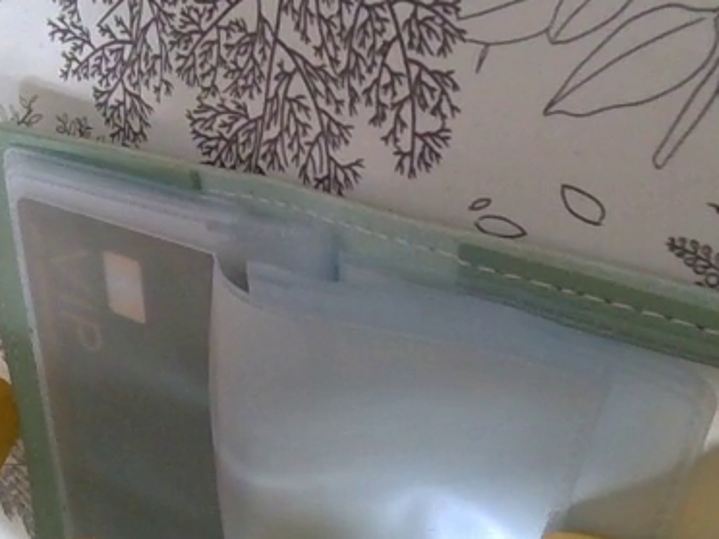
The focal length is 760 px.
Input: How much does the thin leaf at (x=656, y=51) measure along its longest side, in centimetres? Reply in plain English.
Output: The longest visible dimension of the thin leaf at (x=656, y=51) is 1.7 cm.
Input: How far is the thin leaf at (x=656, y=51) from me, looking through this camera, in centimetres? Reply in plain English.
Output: Along the camera's viewing axis, the thin leaf at (x=656, y=51) is 7.2 cm out.
